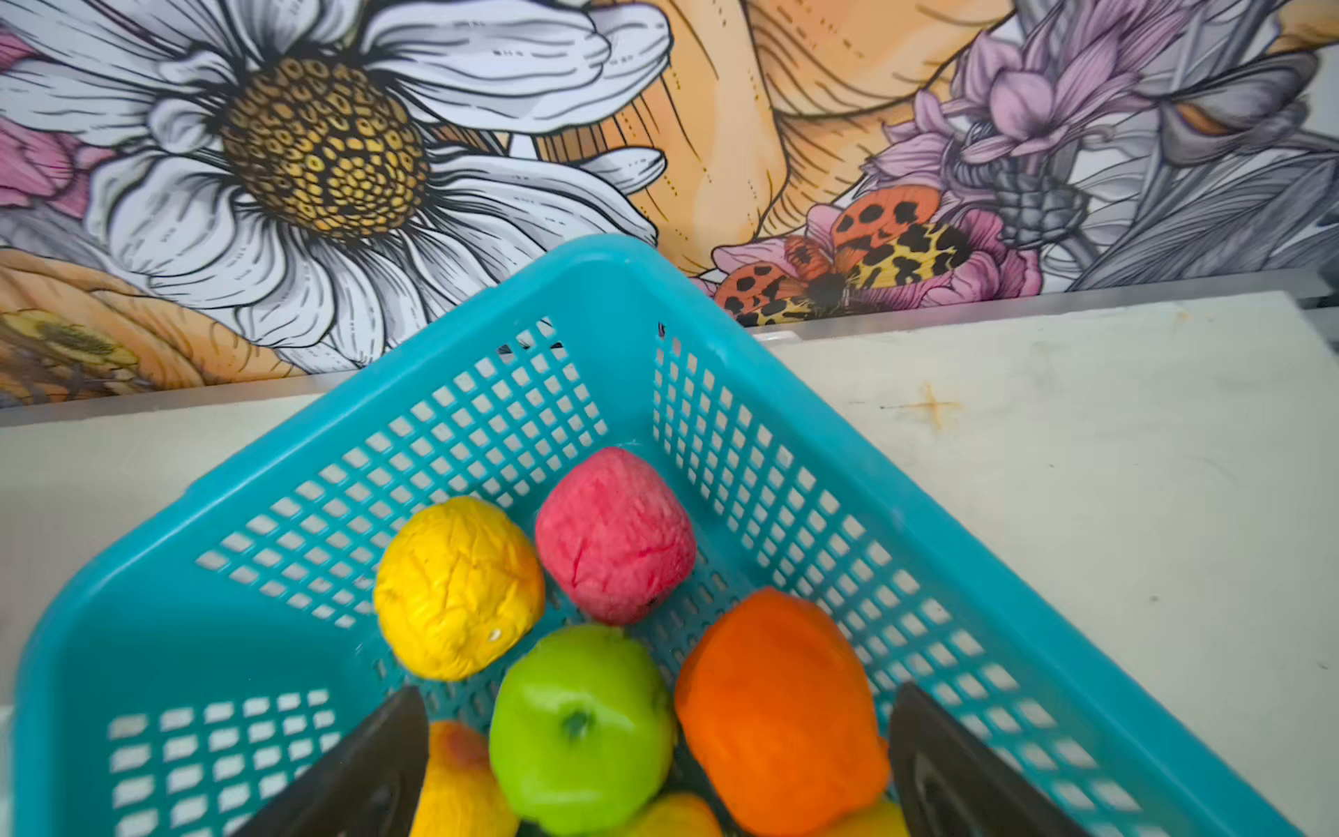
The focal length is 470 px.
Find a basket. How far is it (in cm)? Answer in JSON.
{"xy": [206, 658], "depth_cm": 19.3}
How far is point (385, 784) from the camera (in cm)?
7.8
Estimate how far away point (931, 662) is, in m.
0.152
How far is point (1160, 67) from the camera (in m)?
0.196
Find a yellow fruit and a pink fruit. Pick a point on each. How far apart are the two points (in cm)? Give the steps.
Yellow fruit: at (457, 594), depth: about 18.8 cm
Pink fruit: at (616, 542), depth: about 19.2 cm
Gap in the image plane: about 6.6 cm
Depth gap = 19.2 - 18.8 = 0.4 cm
Distance = sqrt(gap in the image plane^2 + depth gap^2) = sqrt(6.6^2 + 0.4^2) = 6.6 cm
